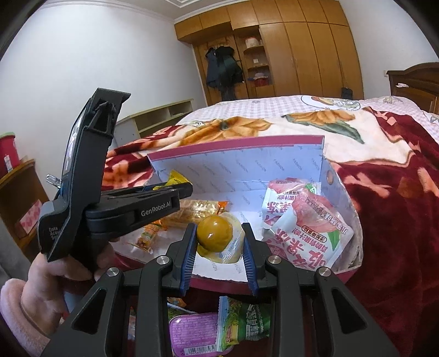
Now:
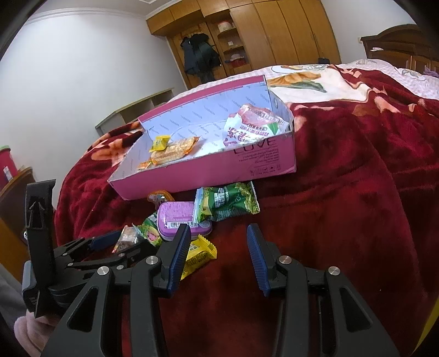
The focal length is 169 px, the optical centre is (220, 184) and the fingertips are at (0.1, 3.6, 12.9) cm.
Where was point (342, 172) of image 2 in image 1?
[383, 298]
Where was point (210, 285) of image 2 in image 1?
out of view
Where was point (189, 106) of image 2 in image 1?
[216, 156]
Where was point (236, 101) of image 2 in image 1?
[280, 162]
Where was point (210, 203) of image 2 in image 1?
[240, 334]
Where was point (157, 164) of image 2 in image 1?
[166, 228]
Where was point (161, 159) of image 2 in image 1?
[172, 223]
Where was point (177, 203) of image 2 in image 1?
[193, 319]
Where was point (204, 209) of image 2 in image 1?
[232, 341]
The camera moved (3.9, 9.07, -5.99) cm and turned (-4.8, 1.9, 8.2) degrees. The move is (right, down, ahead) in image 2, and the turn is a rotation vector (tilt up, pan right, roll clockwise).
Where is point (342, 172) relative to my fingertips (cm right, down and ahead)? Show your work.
Same point in image 1: (383, 298)
Lens distortion: too large to triangulate
Estimated depth ≈ 14.4 cm
Right of the camera ≈ 12.9 cm
Down from the camera ≈ -1.3 cm
From the fingertips = (right, down, depth) − fingertips = (12.9, -1.3, 14.4) − (0.1, 3.6, 12.9) = (12.8, -4.9, 1.5) cm
Would closing now pinch that exact spot? no
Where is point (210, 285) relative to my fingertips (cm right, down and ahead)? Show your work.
Same point in image 1: out of view, so can't triangulate
Estimated depth ≈ 12.0 cm
Right of the camera ≈ -0.8 cm
Down from the camera ≈ 8.2 cm
From the fingertips = (right, down, depth) − fingertips = (-0.8, 8.2, 12.0) − (0.1, 3.6, 12.9) = (-0.9, 4.6, -0.9) cm
Would closing now pinch that exact spot? no
